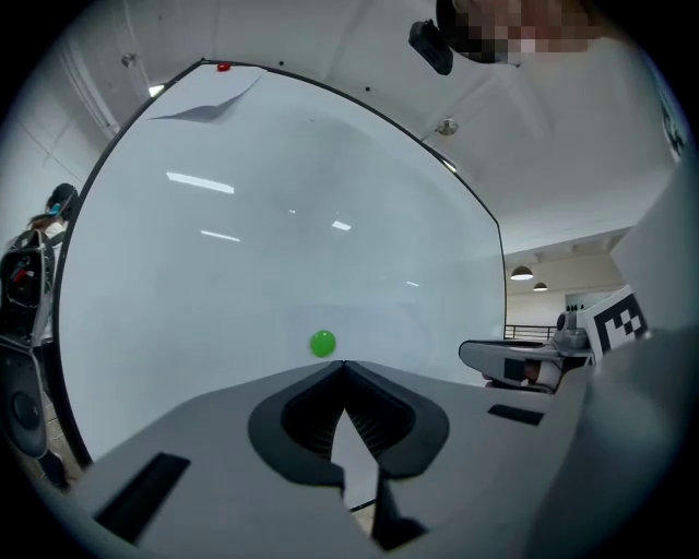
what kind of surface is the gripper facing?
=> a big whiteboard
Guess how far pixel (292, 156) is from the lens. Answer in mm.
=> 185
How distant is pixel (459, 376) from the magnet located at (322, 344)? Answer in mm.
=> 352
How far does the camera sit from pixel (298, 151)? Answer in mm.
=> 190
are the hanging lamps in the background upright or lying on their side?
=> upright, hanging from the ceiling
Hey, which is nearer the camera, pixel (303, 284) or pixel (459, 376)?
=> pixel (303, 284)
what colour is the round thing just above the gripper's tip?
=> it's bright green.
